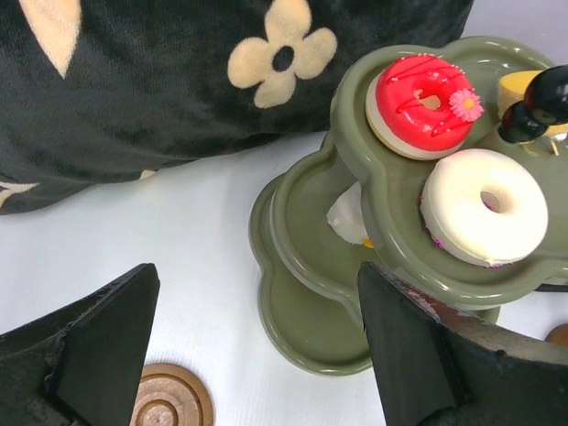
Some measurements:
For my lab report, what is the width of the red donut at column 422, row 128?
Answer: About 6.4 cm.
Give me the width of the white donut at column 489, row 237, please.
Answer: About 6.7 cm.
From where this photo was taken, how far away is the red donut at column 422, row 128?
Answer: About 22.7 cm.
